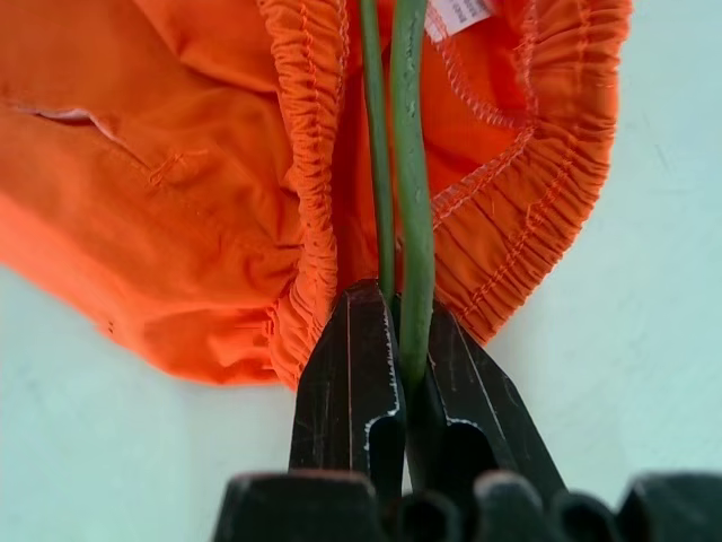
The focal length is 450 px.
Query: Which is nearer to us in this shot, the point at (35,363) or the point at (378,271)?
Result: The point at (378,271) is the nearer one.
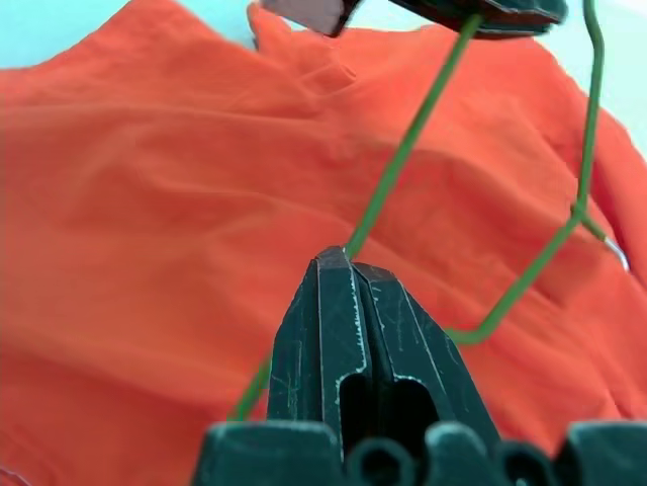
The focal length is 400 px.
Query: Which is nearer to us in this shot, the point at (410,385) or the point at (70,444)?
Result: The point at (410,385) is the nearer one.
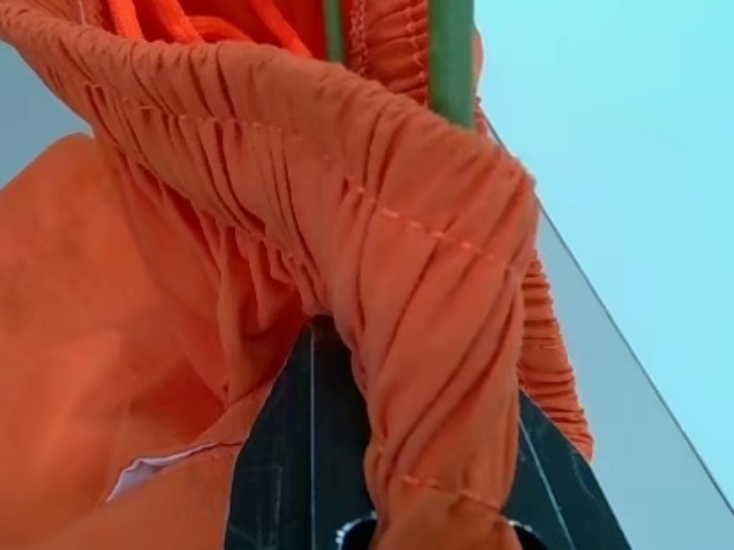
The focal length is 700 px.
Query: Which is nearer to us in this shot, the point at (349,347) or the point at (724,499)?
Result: The point at (349,347) is the nearer one.
